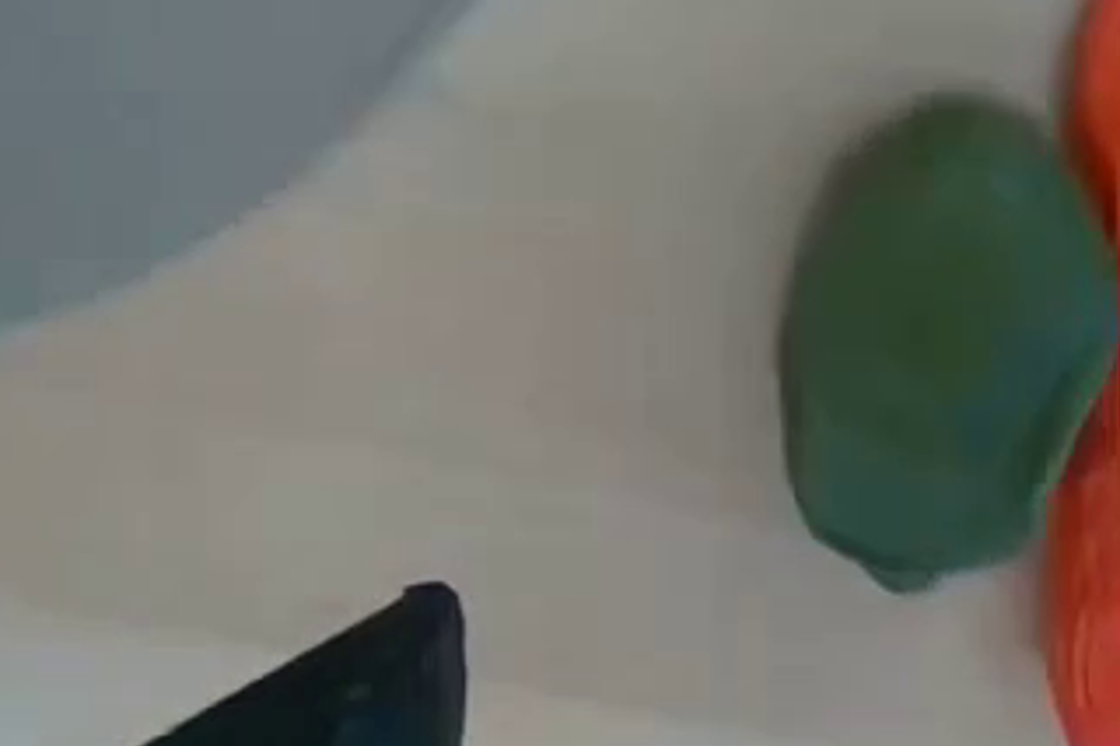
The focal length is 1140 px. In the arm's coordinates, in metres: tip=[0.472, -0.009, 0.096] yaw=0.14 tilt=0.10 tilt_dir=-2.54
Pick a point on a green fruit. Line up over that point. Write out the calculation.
Green fruit: pixel (957, 299)
Going straight down, the gripper lands at: (819, 426)
Error right in the picture: about 0.017 m
Error up in the picture: about 0.019 m
Picture right, in the arm's axes = (cos(yaw), sin(yaw)) = (cos(0.14), sin(0.14)) = (0.990, 0.140)
Picture up, in the arm's axes = (-sin(yaw), cos(yaw)) = (-0.140, 0.990)
Move = error right * picture right + error up * picture up = 0.017 * (0.990, 0.140) + 0.019 * (-0.140, 0.990) = (0.014, 0.021) m
New position = tip + move = (0.472, -0.009) + (0.014, 0.021) = (0.486, 0.012) m
Distance to move = sqrt(0.014^2 + 0.021^2) = 0.025 m
Lined up to begin with (within 0.02 m)? 0.025 >= 0.02, so no
